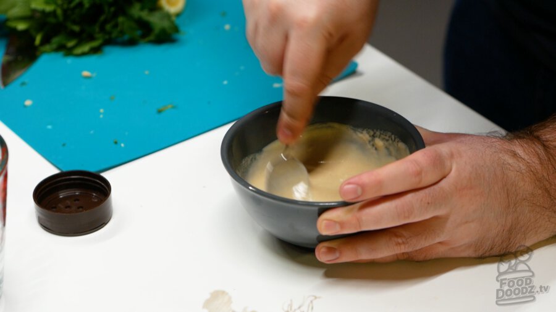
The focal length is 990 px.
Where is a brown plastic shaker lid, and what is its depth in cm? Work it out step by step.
Position in the image: (73, 203)
Edge pixels: (34, 206), (111, 200)
Span in the image = √((111 - 34)² + (206 - 200)²) = 77 px
Real span ≈ 5.5 cm
Depth = focal length × real span / span in the image = 990 × 5.5 / 77 = 70.7 cm
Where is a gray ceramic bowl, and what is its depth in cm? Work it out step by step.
Position in the image: (263, 134)
Edge pixels: (241, 200), (389, 110)
Span in the image = √((389 - 241)² + (200 - 110)²) = 173 px
Real span ≈ 12.0 cm
Depth = focal length × real span / span in the image = 990 × 12.0 / 173 = 68.7 cm
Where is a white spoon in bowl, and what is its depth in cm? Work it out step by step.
Position in the image: (287, 177)
Edge pixels: (274, 158), (303, 200)
Span in the image = √((303 - 274)² + (200 - 158)²) = 51 px
Real span ≈ 3.5 cm
Depth = focal length × real span / span in the image = 990 × 3.5 / 51 = 67.9 cm
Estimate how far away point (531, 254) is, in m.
0.680
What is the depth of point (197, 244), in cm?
68.2
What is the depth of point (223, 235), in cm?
69.2
